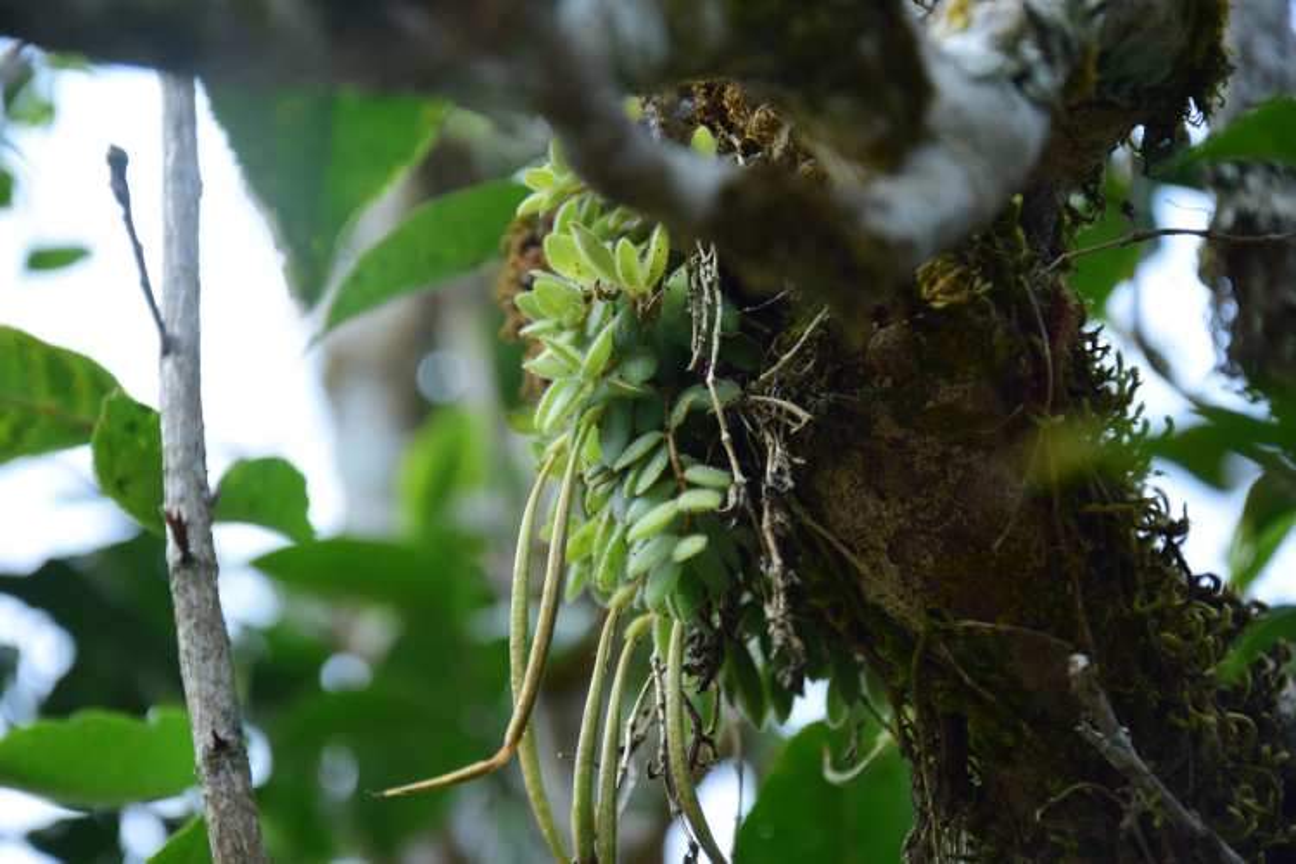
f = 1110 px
Judging from the image, the dry stick at column 125, row 203 is about 0.053 m long.
The dry stick at column 125, row 203 sits 0.271 m from the camera.
A grasp on the green leaf at column 322, row 161 requires a jaw opening of about 0.066 m.
From the viewpoint of this photo, the green leaf at column 322, row 161 is 0.354 m away.
